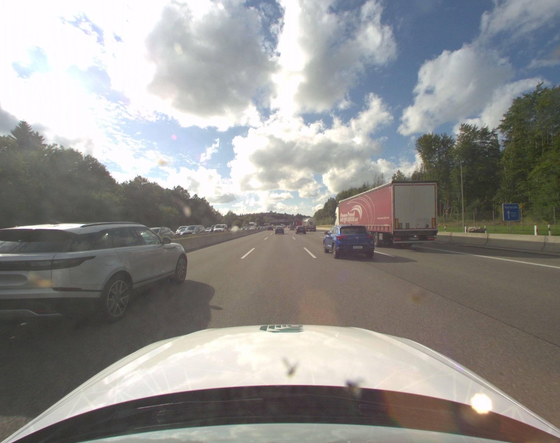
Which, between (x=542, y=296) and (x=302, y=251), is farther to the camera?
(x=302, y=251)

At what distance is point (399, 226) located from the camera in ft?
46.7

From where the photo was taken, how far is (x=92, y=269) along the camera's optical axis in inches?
150

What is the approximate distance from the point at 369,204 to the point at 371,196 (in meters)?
0.74

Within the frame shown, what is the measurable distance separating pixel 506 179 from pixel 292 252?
58.1 metres

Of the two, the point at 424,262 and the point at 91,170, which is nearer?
the point at 424,262

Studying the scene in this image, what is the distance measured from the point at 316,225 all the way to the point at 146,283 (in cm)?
6261

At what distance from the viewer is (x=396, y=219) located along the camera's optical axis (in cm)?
1456

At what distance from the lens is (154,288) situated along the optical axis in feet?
18.5

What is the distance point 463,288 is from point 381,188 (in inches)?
449

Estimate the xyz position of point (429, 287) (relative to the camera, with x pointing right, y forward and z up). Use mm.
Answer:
(3507, 6217, -1530)

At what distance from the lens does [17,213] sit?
1362 inches

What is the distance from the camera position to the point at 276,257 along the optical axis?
12.9m

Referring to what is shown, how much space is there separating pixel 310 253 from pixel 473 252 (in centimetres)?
833

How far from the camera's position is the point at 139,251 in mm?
5201

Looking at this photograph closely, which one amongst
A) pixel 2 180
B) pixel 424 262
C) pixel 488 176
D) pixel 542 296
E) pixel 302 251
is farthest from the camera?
pixel 488 176

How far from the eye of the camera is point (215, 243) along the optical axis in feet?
77.8

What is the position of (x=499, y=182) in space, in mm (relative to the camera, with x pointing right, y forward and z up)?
(50696, 61608, 8880)

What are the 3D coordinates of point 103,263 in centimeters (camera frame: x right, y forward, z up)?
(-272, 403, -64)

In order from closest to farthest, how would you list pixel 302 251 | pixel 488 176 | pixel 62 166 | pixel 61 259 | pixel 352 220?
pixel 61 259 < pixel 302 251 < pixel 352 220 < pixel 62 166 < pixel 488 176

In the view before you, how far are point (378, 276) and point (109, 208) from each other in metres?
56.3

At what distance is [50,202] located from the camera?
40.9 meters
